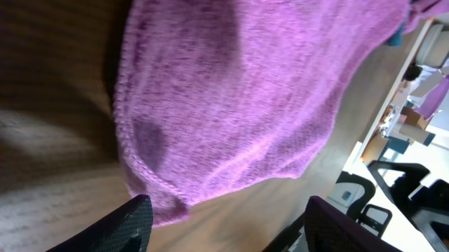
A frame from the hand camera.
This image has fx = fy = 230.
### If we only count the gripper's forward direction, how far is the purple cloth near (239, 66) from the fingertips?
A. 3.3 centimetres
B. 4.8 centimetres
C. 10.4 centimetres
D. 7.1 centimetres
D. 7.1 centimetres

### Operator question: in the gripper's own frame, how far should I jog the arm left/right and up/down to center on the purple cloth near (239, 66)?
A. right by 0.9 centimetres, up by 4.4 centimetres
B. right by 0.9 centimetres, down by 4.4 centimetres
A. right by 0.9 centimetres, up by 4.4 centimetres

